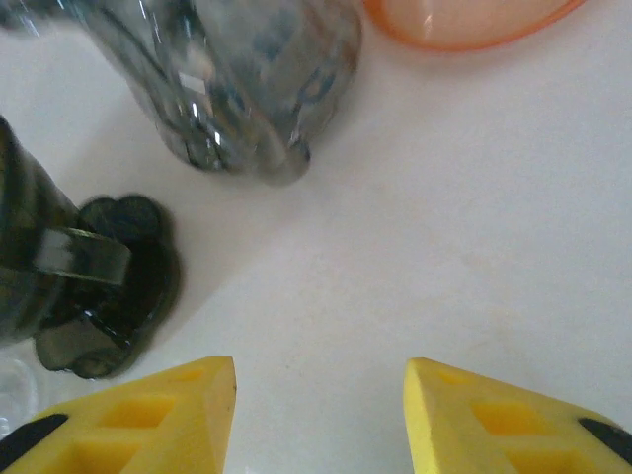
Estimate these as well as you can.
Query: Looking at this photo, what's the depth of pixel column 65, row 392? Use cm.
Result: 20 cm.
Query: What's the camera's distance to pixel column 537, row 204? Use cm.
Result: 13 cm.
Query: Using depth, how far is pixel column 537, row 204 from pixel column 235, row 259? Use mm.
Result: 123 mm.
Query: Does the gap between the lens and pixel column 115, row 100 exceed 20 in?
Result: No.
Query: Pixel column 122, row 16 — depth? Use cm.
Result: 10 cm.
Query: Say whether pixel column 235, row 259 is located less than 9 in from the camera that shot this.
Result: Yes.
